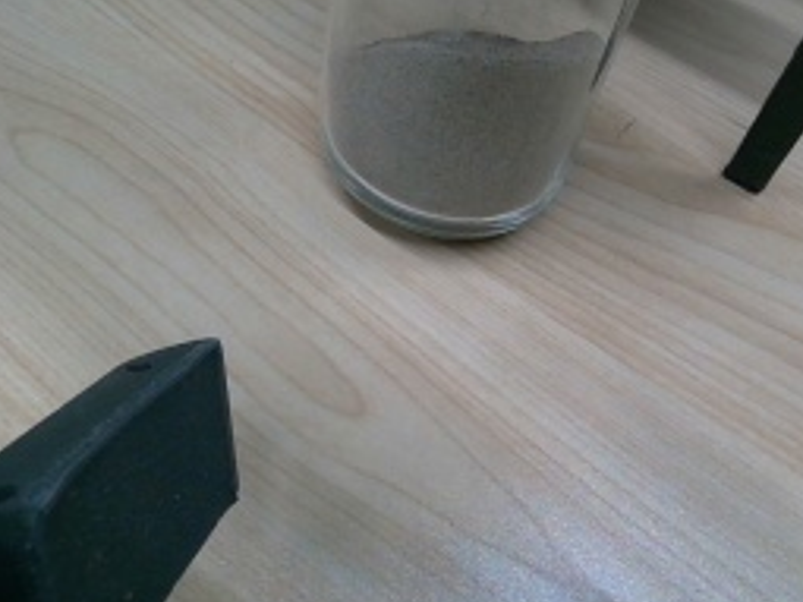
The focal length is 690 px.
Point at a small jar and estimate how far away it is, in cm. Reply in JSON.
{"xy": [467, 111], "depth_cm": 12.5}
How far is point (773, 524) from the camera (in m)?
0.13
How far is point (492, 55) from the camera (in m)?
0.12
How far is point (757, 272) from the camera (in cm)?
16.9
